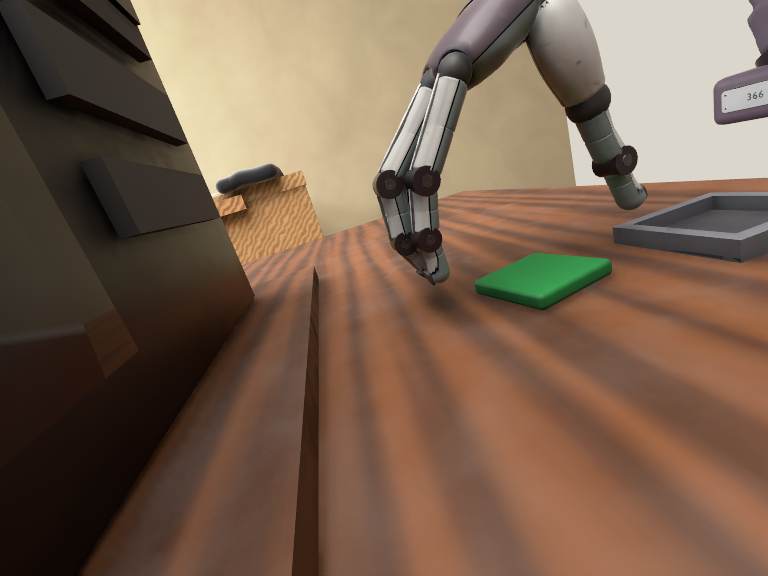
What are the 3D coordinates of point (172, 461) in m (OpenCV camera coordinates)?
(-0.078, 0.064, 0.132)

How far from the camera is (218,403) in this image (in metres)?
0.164

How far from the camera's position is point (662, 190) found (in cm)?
34.7

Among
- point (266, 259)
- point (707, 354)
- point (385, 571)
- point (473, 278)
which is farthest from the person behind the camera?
point (266, 259)

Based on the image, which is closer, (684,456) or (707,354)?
(684,456)

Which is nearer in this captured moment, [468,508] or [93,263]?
[468,508]

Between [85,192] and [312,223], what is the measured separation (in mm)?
1231

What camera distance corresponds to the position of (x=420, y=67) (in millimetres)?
2441

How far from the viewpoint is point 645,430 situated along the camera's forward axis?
0.346 feet

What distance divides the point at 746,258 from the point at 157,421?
284mm

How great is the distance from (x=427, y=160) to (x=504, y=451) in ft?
0.451

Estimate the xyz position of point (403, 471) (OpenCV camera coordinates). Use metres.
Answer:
(0.006, 0.061, 0.118)

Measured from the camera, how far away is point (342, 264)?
1.567 feet

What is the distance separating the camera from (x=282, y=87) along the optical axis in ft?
7.629

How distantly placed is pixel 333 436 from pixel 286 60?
8.862ft

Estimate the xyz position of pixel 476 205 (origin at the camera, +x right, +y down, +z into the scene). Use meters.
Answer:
(0.159, -0.141, 0.611)

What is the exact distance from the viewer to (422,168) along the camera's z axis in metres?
0.182

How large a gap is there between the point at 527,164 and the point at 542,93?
1.647ft

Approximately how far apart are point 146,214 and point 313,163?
246.7 centimetres

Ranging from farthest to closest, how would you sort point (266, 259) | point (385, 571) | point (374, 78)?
point (374, 78)
point (266, 259)
point (385, 571)

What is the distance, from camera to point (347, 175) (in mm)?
2528

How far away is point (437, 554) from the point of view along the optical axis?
0.090m

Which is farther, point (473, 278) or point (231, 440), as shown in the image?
point (473, 278)
